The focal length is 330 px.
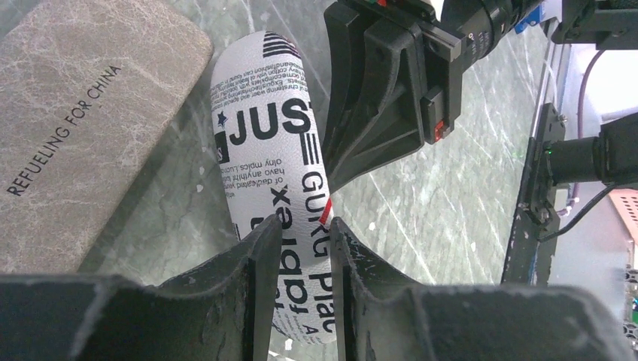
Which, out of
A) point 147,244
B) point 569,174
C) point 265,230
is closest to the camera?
point 265,230

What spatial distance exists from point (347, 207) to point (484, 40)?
147 mm

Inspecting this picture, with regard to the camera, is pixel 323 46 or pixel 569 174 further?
pixel 569 174

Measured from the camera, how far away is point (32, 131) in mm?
127

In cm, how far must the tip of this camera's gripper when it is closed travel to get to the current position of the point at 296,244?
1.3

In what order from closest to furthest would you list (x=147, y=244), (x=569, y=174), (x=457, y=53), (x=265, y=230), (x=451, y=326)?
(x=451, y=326)
(x=265, y=230)
(x=457, y=53)
(x=147, y=244)
(x=569, y=174)

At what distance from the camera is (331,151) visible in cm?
21.7

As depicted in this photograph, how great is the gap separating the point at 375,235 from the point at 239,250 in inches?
7.63

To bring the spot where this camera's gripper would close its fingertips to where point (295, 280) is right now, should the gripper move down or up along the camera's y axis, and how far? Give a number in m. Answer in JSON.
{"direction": "down", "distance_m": 0.031}

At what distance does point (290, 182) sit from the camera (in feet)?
0.494

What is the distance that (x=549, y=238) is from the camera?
0.464 m

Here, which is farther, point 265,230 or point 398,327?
point 265,230

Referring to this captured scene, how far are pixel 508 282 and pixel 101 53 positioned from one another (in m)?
0.463

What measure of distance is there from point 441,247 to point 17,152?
326 mm

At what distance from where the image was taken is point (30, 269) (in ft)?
0.405

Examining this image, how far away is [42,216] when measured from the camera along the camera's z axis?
12.7 cm

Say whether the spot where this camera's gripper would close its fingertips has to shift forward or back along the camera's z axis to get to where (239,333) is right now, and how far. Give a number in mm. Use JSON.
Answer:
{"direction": "back", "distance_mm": 77}

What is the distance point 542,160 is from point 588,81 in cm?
33.0

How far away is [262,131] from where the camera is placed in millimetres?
154

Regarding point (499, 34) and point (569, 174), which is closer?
point (499, 34)

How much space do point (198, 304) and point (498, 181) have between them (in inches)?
17.30

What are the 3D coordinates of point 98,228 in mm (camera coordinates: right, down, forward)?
(-94, 20, 138)

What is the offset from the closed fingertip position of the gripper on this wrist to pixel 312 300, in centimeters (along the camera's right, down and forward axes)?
(0.3, 4.1, 1.1)

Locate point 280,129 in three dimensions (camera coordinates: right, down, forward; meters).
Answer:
(-0.018, -0.025, 0.151)

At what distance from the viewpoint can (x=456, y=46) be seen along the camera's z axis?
14.3 cm

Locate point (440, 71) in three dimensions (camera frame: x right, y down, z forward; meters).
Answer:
(0.066, -0.060, 0.174)

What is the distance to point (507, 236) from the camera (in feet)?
1.354
